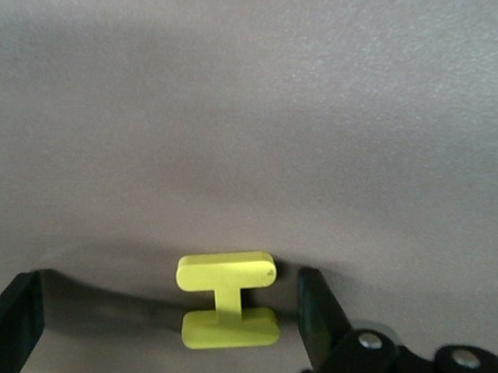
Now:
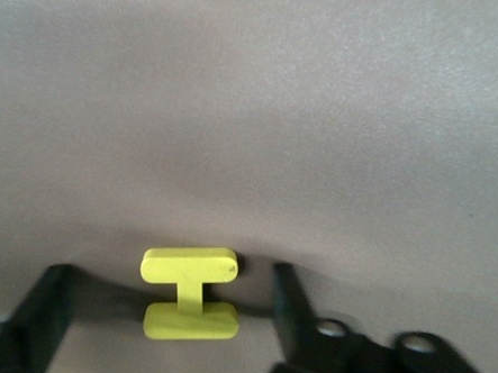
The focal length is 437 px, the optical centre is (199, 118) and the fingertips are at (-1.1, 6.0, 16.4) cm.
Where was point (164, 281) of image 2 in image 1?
[201, 288]
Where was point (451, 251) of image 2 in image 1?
[495, 242]
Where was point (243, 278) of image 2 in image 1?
[281, 282]
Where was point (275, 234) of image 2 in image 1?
[312, 234]
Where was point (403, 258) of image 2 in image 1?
[445, 253]
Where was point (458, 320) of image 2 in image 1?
out of view
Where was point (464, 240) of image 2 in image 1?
out of view
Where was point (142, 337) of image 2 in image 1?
[180, 347]
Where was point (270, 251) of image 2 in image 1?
[307, 252]
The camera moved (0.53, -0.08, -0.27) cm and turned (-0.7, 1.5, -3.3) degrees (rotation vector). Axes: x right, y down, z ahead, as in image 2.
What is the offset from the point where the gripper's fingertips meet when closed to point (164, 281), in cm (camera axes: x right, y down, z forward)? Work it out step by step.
Match in image 1: (201, 288)
Lens distortion: small
Without the rotation = (201, 288) rotated by (0.7, -1.5, 3.3) degrees = (180, 281)
Disparity in x = 180 − 164 = 16 px
Pixels from centre = 180 − 199 = -19 px
Depth = (focal length × move right − pixels from centre × move ahead) ÷ disparity = (437 × 0.53 − (-19) × (-0.27)) ÷ 16 = (231.61 − 5.13) ÷ 16 = 226.48 ÷ 16 = 14.2 cm
Right of the camera = (x − centre x) × depth ÷ focal length = (164 − 199) × 14.2 ÷ 437 = -1.1 cm
Down from the camera = (y − centre y) × depth ÷ focal length = (281 − 118) × 14.2 ÷ 437 = 5.3 cm
Offset = (right, down, depth) − fingertips = (-1.1, 5.3, 14.2) − (-1.1, 6.0, 16.4) = (0.0, -0.7, -2.2) cm
Between the fingers? yes
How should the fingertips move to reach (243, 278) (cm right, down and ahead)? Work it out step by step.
Match in image 1: (281, 282)
Lens distortion: small
Without the rotation = (281, 282) rotated by (0.7, -1.5, 3.3) degrees = (260, 279)
Disparity in x = 260 − 243 = 17 px
Pixels from centre = 260 − 199 = 61 px
Depth = (focal length × move right − pixels from centre × move ahead) ÷ disparity = (437 × 0.53 − 61 × (-0.27)) ÷ 17 = (231.61 − (-16.47)) ÷ 17 = 248.08 ÷ 17 = 14.6 cm
Right of the camera = (x − centre x) × depth ÷ focal length = (243 − 199) × 14.6 ÷ 437 = 1.5 cm
Down from the camera = (y − centre y) × depth ÷ focal length = (278 − 118) × 14.6 ÷ 437 = 5.3 cm
Offset = (right, down, depth) − fingertips = (1.5, 5.3, 14.6) − (-1.1, 6.0, 16.4) = (2.6, -0.7, -1.8) cm
Between the fingers? maybe
